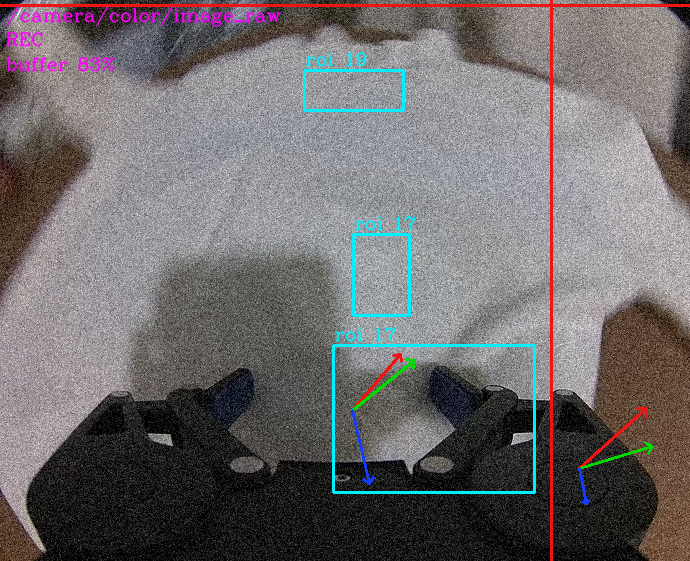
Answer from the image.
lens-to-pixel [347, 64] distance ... 310mm.
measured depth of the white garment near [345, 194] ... 195mm.
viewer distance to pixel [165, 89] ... 319mm.
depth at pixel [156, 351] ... 166mm.
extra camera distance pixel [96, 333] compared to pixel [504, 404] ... 100mm.
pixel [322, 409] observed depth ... 142mm.
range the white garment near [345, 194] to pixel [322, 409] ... 129mm.
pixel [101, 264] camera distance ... 204mm.
